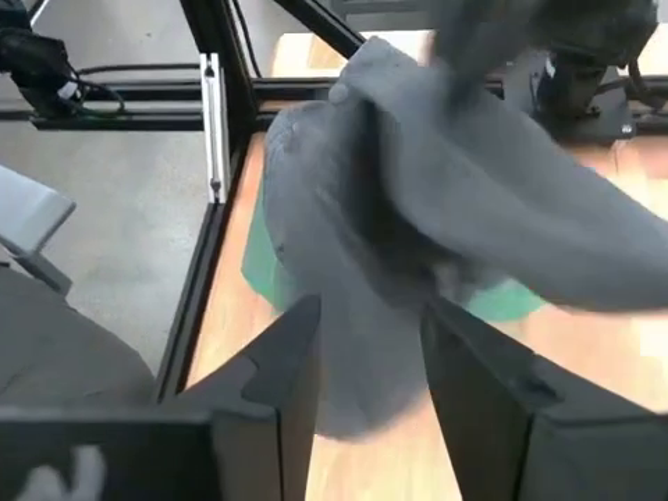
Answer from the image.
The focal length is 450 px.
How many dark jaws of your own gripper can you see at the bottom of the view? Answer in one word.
Two

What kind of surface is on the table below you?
The table has a light wood-coloured surface.

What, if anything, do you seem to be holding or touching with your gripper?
My gripper seems to be at a piece of grey fabric, though blur makes it hard to tell whether I'm gripping it.

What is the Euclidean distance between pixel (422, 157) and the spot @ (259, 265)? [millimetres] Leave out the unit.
251

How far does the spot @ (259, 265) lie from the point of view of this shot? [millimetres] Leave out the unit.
375

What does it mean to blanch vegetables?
Boil briefly, then cool in ice water

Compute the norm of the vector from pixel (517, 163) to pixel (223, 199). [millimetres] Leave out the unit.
390

